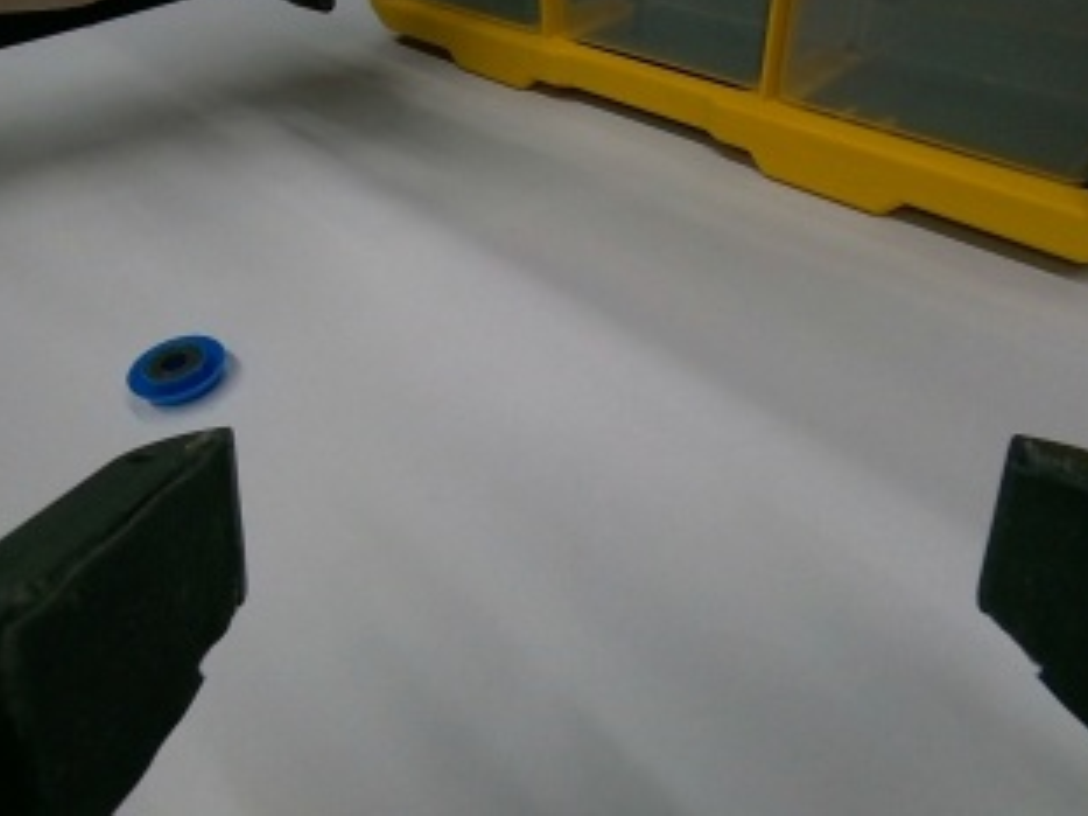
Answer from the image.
Prompt: Give me the width of the blue disc, please. In millimeters, please. No need to be exact.
Response: 27

Prompt: How far is the blue disc from me, looking through this camera, in millimeters? No need to be exact.
Response: 234

Prompt: Find the real distance, not the image one, between the blue disc at [176, 369] and the organizer at [1016, 106]. In millimeters, please. No need to be exact.
Response: 276

